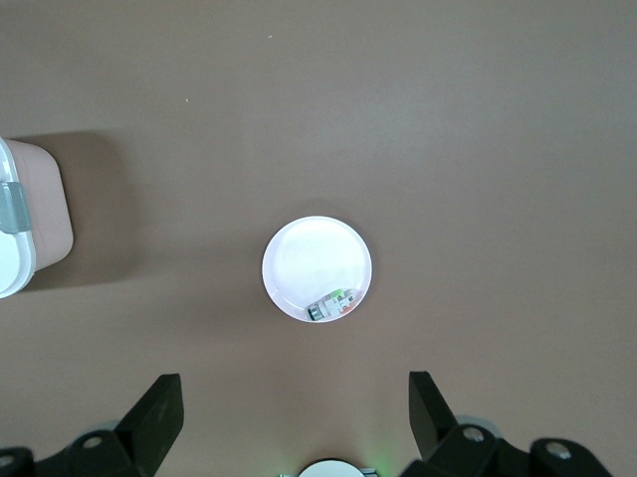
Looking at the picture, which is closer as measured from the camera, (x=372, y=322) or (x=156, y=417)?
(x=156, y=417)

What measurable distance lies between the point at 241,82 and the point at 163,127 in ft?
0.482

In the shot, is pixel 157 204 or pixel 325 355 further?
pixel 325 355

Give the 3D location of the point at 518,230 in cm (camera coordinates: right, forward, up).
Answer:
(33.7, 65.4, 1.7)

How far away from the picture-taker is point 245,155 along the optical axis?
63.5 centimetres

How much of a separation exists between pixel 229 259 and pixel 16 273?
0.293 metres

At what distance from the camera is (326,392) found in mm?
702

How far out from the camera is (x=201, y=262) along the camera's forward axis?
2.180ft

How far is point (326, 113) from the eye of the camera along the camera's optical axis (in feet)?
2.045

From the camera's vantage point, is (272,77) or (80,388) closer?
(272,77)

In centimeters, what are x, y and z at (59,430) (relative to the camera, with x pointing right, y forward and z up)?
(-49.1, 71.6, -35.9)

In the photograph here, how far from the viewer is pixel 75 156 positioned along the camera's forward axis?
0.634 metres

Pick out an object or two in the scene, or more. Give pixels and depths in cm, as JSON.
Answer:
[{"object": "pink plate", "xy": [308, 260], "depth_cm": 66.0}, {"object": "white box", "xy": [19, 229], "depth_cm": 49.7}]

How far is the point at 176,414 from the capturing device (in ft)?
0.476

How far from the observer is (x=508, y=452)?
10.2 cm

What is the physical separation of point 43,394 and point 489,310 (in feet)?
2.709

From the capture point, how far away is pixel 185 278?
2.194ft

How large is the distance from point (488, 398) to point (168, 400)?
715mm
